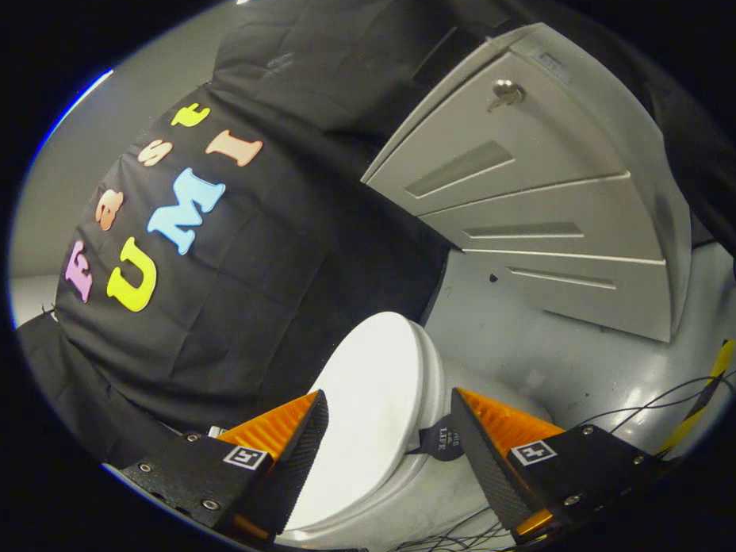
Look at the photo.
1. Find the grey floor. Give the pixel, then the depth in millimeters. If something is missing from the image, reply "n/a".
(568, 362), 510 mm
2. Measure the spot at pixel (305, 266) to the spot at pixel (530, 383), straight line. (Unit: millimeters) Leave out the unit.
962
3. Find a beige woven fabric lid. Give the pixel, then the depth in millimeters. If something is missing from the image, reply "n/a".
n/a
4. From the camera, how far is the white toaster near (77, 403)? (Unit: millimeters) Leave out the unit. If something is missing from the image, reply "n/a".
n/a
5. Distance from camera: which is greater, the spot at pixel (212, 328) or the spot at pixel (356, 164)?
spot at pixel (356, 164)
